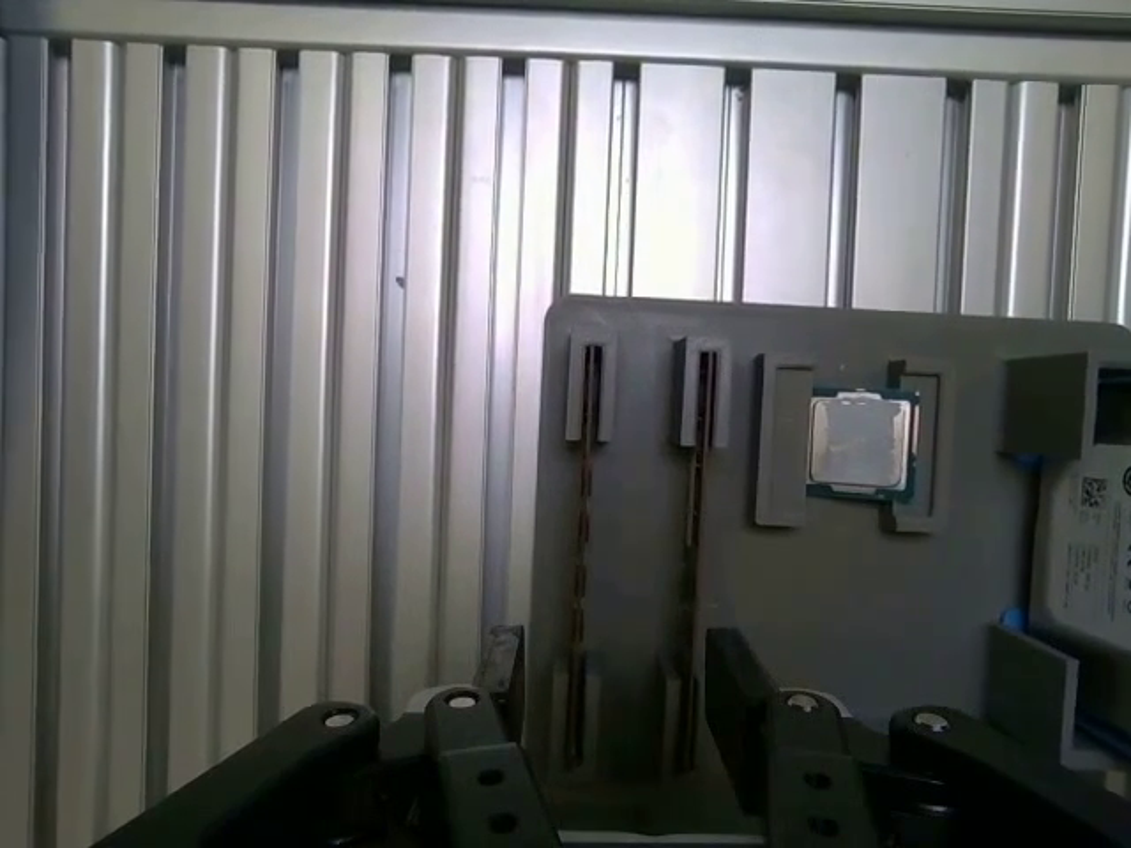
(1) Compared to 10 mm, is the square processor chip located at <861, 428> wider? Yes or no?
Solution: yes
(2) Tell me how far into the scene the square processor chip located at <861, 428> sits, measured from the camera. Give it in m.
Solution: 0.230 m
